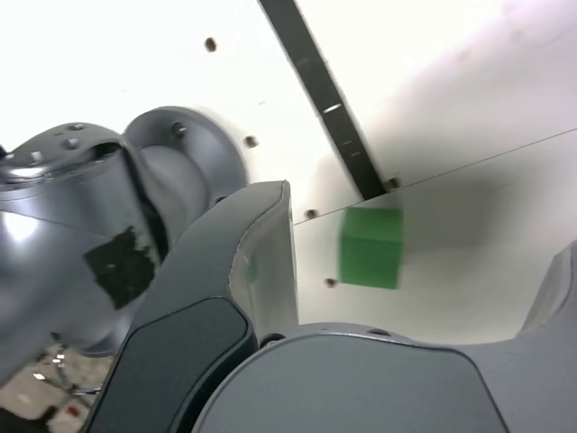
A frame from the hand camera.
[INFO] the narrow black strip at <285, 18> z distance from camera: 8.1 inches
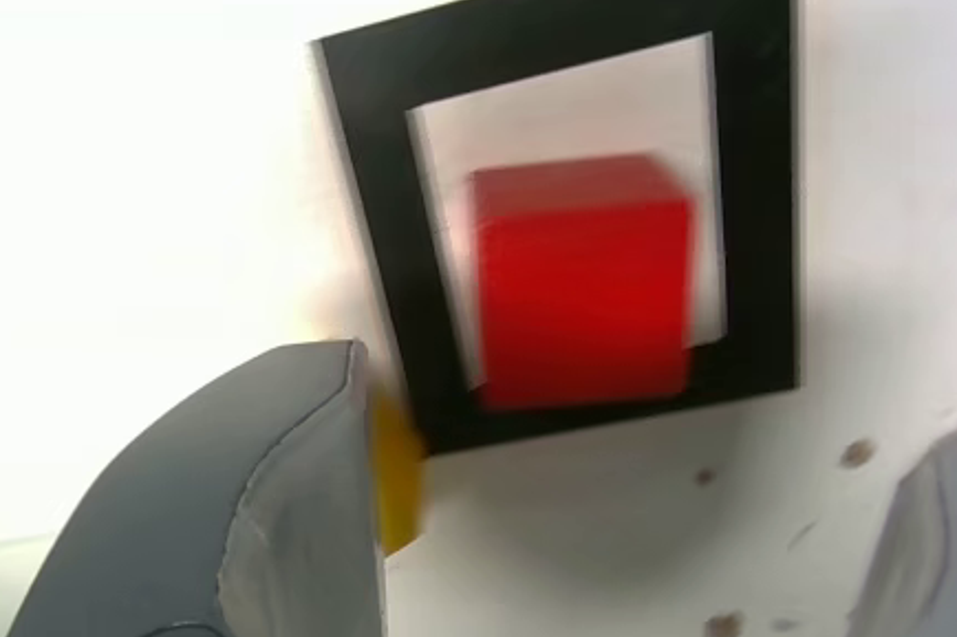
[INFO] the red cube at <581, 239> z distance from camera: 6.2 inches
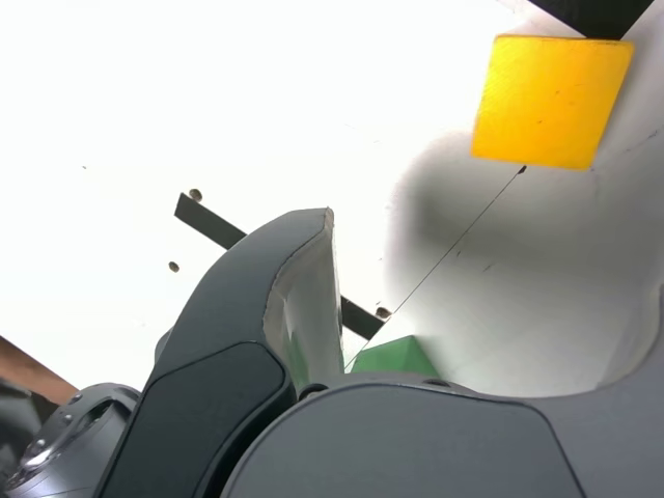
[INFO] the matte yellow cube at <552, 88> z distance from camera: 5.2 inches
